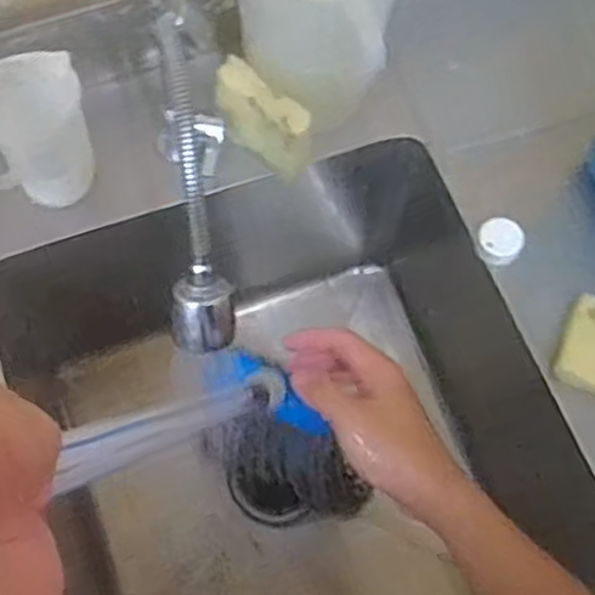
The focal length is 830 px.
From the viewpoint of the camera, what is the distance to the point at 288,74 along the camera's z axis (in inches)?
29.85

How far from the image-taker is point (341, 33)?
66.6 centimetres

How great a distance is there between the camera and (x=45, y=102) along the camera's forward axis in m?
0.731

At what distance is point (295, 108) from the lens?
0.782 metres

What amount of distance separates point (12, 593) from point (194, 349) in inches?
16.89

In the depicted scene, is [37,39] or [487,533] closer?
[487,533]

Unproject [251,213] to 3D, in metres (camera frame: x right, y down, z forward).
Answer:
(-0.063, -0.112, 1.100)

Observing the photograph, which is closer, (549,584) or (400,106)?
(549,584)

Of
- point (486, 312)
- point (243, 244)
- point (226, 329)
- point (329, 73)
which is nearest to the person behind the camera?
point (226, 329)

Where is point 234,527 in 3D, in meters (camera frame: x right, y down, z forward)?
(-0.078, 0.278, 1.003)

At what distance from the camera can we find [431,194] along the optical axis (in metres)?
0.865

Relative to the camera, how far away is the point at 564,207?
817mm

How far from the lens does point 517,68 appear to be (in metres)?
0.872

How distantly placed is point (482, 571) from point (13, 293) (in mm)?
562

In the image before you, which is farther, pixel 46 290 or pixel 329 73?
pixel 46 290

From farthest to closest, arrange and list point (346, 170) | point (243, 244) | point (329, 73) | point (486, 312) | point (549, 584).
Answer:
point (243, 244) → point (346, 170) → point (486, 312) → point (329, 73) → point (549, 584)

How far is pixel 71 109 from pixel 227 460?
46.9 cm

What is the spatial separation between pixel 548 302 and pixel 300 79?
1.012 feet

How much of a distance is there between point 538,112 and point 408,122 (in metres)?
0.127

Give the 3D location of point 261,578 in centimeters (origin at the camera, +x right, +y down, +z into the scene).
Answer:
(-4.6, 33.9, 100.5)

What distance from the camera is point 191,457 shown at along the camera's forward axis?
38.59 inches

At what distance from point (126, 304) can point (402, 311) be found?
0.371 meters

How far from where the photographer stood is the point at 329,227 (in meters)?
1.066
